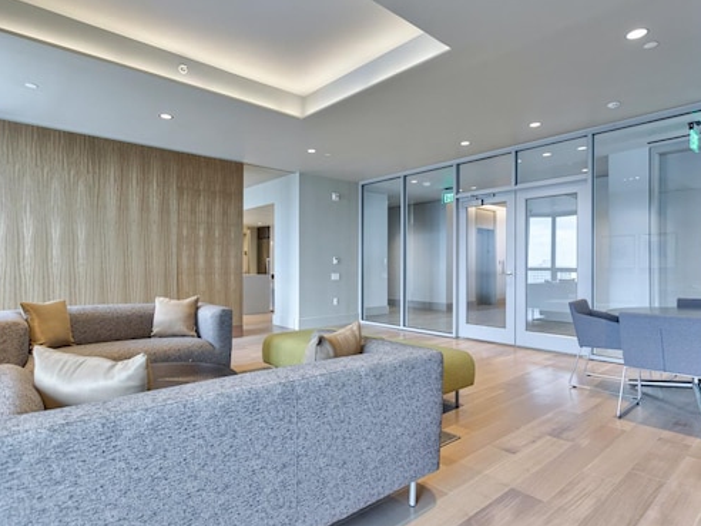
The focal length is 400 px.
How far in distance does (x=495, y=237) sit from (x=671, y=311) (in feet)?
8.93

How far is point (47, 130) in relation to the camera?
485cm

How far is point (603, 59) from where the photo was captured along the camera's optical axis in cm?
322

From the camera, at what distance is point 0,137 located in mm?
4578

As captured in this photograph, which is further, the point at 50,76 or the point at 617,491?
the point at 50,76

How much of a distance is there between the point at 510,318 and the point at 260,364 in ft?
11.5

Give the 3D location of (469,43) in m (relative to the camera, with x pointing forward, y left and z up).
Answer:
(2.99, -0.88, 1.62)

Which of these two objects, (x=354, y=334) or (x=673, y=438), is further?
(x=673, y=438)

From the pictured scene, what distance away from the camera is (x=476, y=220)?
6204 millimetres

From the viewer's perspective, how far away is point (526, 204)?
5525 millimetres

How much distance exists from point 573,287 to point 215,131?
192 inches

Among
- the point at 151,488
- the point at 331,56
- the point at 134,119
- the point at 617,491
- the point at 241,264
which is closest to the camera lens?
the point at 151,488

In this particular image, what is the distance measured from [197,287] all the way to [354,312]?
317cm

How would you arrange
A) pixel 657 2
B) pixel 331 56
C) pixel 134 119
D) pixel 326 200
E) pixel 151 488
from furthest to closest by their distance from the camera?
1. pixel 326 200
2. pixel 134 119
3. pixel 331 56
4. pixel 657 2
5. pixel 151 488

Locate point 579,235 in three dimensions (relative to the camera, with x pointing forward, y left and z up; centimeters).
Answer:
(503, -284, 33)

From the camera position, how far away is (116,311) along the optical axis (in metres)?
3.85

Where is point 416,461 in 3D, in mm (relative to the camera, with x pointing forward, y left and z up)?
(1870, -307, -916)

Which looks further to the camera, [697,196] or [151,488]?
[697,196]

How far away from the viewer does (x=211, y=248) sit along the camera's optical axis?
6126 millimetres

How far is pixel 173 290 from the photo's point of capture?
226 inches

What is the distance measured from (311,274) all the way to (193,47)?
14.1 feet

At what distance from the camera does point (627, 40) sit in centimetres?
296

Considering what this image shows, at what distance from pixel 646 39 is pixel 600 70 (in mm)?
474
